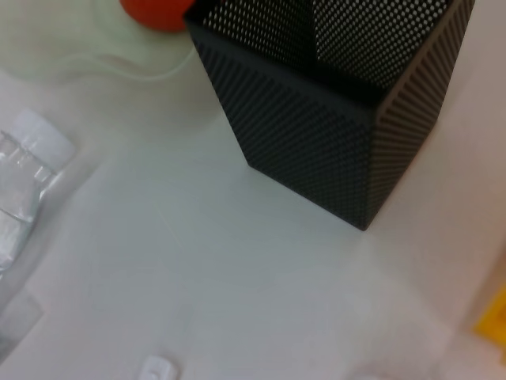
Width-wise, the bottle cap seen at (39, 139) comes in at 2 cm.
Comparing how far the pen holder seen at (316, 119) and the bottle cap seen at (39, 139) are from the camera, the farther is the bottle cap.
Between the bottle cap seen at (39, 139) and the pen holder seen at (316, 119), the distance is 20 cm.
